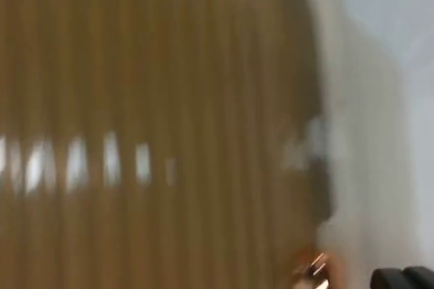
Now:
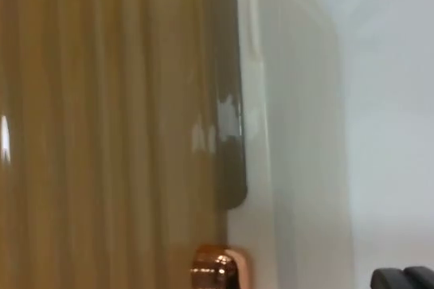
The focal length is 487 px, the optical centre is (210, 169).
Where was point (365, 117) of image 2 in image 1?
[428, 150]
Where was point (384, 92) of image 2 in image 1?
out of view
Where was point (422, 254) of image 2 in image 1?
out of view
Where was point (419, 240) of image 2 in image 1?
out of view
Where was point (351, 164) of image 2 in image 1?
[415, 192]
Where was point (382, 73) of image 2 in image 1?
out of view
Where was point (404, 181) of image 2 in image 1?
out of view
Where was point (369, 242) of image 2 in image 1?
[433, 263]
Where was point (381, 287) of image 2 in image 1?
on the gripper
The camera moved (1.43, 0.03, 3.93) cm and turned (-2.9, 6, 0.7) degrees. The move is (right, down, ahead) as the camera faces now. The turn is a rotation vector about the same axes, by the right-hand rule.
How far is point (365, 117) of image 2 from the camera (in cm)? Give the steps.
In image 1: (428, 150)
Lens distortion: small
With the camera's turn undone = (428, 150) rotated by (2.9, -6, -0.7) degrees = (370, 124)
Disparity in y = 124 − 117 = 7 px, too small to triangulate
Depth by eye ≈ 24.7 cm
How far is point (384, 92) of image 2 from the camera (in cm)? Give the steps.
In image 1: out of view, so can't triangulate
Depth by eye ≈ 24.2 cm
